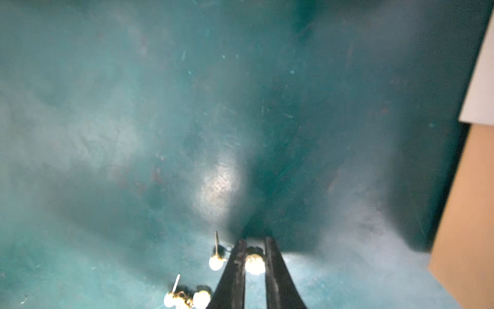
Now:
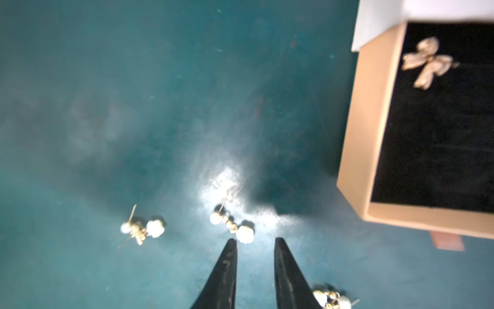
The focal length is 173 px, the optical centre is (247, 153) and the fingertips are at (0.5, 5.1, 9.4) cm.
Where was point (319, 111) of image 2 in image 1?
[409, 185]
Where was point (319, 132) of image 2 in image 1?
[406, 203]
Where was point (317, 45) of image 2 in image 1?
[414, 112]
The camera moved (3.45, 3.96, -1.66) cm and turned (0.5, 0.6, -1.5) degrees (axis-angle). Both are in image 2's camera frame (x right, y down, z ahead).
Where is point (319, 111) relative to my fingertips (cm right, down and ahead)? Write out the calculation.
Same point in image 1: (409, 185)
Lens distortion: small
With the camera's turn undone = (409, 185) rotated by (-0.5, -0.6, 1.5) degrees = (405, 190)
Disparity in x = 405 - 319 = 86 px
Pixels from centre = 405 - 247 = 158 px
Depth = (focal length * move right - pixels from centre * move ahead) / disparity = (173 * 3.45 - 158 * (-1.66)) / 86 = (596.85 - (-262.28)) / 86 = 859.13 / 86 = 10.0 cm
Right of the camera ≈ 4.1 cm
Down from the camera ≈ -2.2 cm
From the fingertips = (right, down, depth) - fingertips = (4.1, -2.2, 10.0) - (0.5, 5.1, 9.4) = (3.6, -7.3, 0.6) cm
Would the fingertips close on that exact spot? no
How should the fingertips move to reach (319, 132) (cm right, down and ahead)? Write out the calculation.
Same point in image 1: (406, 203)
Lens distortion: small
With the camera's turn undone = (406, 203) rotated by (-0.5, -0.6, 1.5) degrees = (402, 208)
Disparity in x = 402 - 319 = 83 px
Pixels from centre = 402 - 247 = 155 px
Depth = (focal length * move right - pixels from centre * move ahead) / disparity = (173 * 3.45 - 155 * (-1.66)) / 83 = (596.85 - (-257.3)) / 83 = 854.15 / 83 = 10.3 cm
Right of the camera = (x - centre x) * depth / focal length = (319 - 247) * 10.3 / 173 = 4.3 cm
Down from the camera = (y - centre y) * depth / focal length = (132 - 153) * 10.3 / 173 = -1.3 cm
From the fingertips = (right, down, depth) - fingertips = (4.3, -1.3, 10.3) - (0.5, 5.1, 9.4) = (3.8, -6.4, 0.9) cm
Would the fingertips close on that exact spot? no
